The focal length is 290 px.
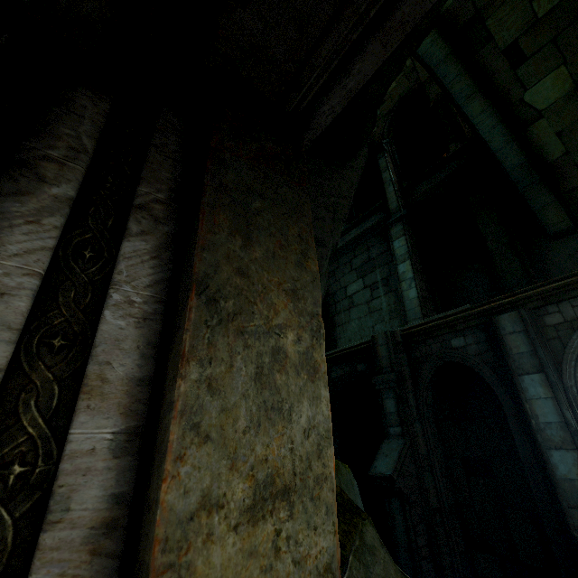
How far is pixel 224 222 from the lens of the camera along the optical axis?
3.88 feet

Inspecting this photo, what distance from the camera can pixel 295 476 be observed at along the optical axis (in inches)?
37.3

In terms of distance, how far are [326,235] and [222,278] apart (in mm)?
2394

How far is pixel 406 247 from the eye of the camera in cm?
1093

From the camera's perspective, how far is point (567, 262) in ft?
25.9

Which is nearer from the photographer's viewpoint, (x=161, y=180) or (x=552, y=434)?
(x=161, y=180)

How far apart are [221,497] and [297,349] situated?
1.75ft

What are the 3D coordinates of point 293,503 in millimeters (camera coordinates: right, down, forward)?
(16, 675, 910)

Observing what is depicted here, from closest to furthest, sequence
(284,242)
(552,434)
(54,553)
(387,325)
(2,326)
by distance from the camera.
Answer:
(54,553) < (2,326) < (284,242) < (552,434) < (387,325)

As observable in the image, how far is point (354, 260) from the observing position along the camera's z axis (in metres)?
14.0

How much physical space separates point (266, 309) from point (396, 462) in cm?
680

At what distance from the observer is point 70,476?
0.80 m

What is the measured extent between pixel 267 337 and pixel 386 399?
291 inches

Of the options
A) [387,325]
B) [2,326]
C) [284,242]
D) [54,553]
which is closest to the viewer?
[54,553]

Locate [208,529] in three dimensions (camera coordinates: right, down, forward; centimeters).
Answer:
(-21, 63, 75)

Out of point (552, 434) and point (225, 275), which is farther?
point (552, 434)

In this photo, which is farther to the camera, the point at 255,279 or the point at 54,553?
the point at 255,279

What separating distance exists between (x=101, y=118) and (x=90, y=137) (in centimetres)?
14

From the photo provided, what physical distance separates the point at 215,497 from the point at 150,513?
167mm

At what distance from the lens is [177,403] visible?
0.83 meters

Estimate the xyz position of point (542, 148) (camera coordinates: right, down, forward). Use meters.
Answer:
(6.82, -3.78, 7.78)

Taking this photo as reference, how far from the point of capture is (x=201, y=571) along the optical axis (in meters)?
0.71

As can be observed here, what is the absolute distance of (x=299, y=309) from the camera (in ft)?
4.07
